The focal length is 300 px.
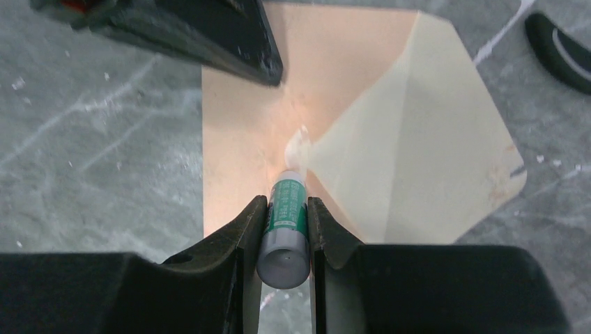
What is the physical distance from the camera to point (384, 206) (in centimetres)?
18.3

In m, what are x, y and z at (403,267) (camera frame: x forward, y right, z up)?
(0.033, 0.011, -0.011)

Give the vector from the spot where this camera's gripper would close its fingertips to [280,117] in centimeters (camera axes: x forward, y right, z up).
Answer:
(2.0, -0.6, 4.6)

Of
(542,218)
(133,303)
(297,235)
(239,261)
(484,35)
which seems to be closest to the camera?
(133,303)

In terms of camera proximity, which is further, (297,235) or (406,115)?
(406,115)

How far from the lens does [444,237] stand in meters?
0.19

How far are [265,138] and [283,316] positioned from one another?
0.12 meters

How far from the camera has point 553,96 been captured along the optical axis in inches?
6.64

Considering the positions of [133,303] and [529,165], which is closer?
[133,303]

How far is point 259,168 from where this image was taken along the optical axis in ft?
0.58

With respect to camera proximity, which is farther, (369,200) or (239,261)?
(369,200)

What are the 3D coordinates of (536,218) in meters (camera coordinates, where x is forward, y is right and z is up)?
(0.187, 0.147, -0.033)

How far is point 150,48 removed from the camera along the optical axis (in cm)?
12.7

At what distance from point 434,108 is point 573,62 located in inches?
2.75

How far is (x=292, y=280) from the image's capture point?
0.362 feet

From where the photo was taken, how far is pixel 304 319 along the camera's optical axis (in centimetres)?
20.6

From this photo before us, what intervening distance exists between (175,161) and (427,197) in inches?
6.00

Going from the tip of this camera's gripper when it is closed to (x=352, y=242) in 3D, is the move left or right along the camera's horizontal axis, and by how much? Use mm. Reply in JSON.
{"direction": "right", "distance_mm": 21}

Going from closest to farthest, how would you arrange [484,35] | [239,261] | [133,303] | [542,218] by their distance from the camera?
1. [133,303]
2. [239,261]
3. [484,35]
4. [542,218]

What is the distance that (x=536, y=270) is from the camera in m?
0.03

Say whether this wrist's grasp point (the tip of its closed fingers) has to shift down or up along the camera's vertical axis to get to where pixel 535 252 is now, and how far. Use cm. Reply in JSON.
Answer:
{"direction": "down", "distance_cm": 3.7}

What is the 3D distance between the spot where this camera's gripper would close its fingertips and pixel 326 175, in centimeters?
3.8

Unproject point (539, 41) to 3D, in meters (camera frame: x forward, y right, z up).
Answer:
(0.156, 0.124, 0.065)

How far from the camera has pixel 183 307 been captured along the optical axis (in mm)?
50

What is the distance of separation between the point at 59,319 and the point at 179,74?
0.16 metres
